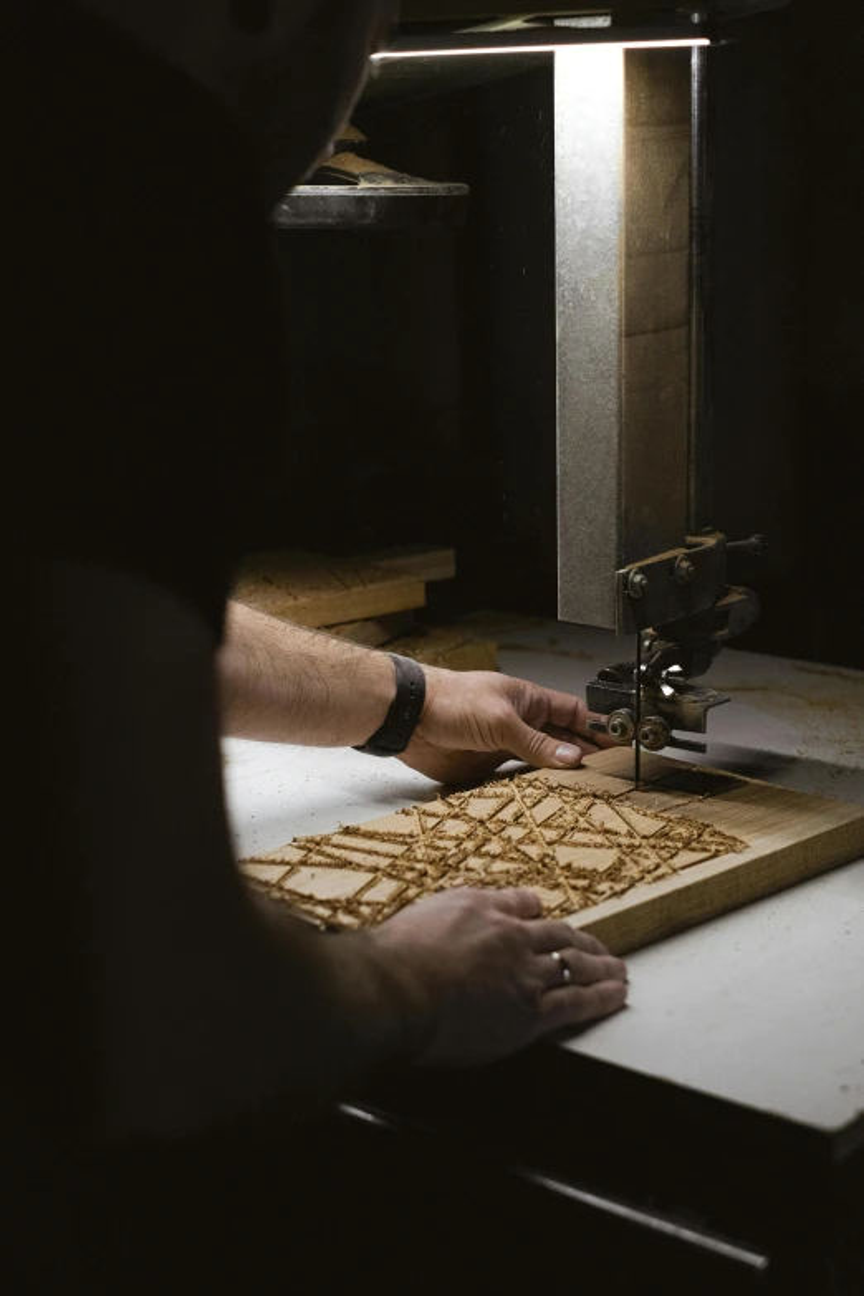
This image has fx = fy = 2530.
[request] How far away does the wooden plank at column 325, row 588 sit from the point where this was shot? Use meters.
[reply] approximately 2.54m
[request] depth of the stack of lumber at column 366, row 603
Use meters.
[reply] approximately 2.54m
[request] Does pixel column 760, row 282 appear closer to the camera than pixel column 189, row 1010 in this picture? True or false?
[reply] false
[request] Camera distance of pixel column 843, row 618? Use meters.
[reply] approximately 2.75m
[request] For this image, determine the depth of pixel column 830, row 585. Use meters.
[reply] approximately 2.75m
